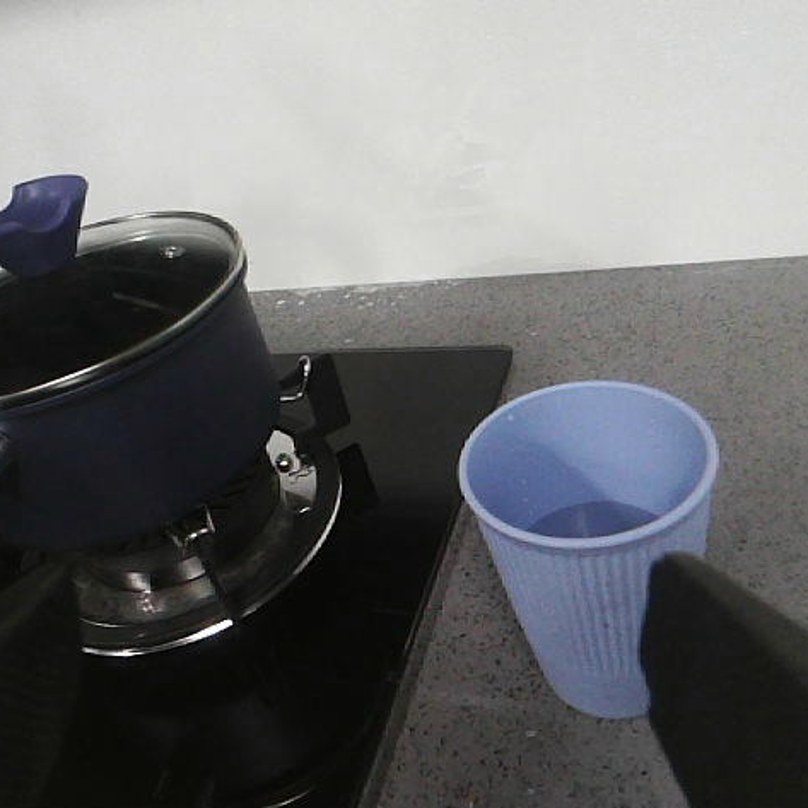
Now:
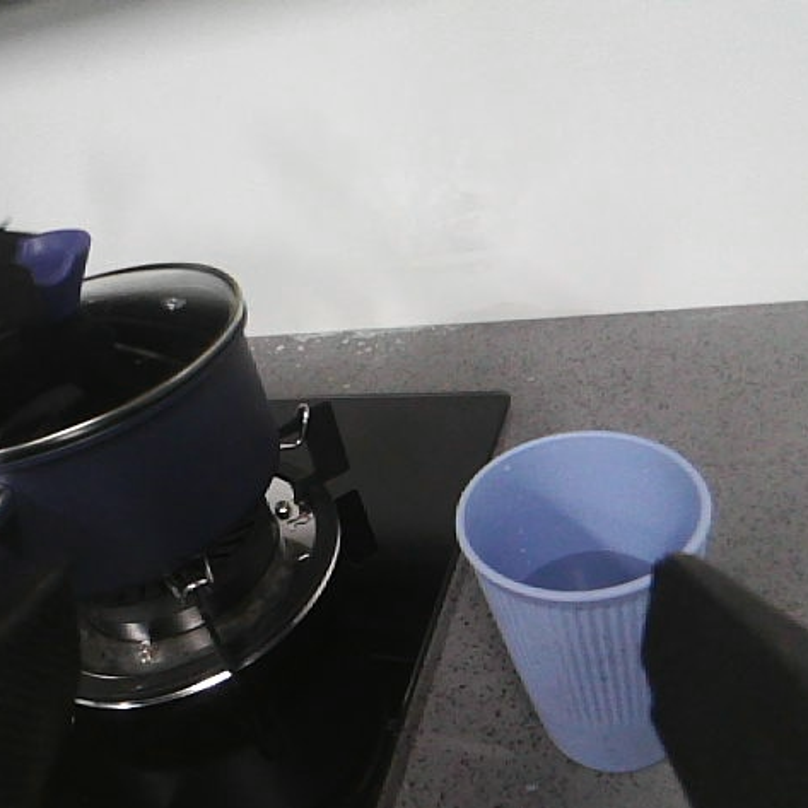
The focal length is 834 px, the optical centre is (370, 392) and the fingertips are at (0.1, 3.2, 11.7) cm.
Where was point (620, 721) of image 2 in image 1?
[621, 668]
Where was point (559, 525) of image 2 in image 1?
[563, 475]
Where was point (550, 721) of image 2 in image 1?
[551, 668]
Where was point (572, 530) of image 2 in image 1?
[576, 479]
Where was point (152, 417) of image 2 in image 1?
[151, 366]
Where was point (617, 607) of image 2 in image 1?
[620, 554]
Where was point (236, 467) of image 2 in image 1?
[236, 418]
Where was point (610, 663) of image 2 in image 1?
[612, 610]
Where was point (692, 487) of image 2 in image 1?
[699, 437]
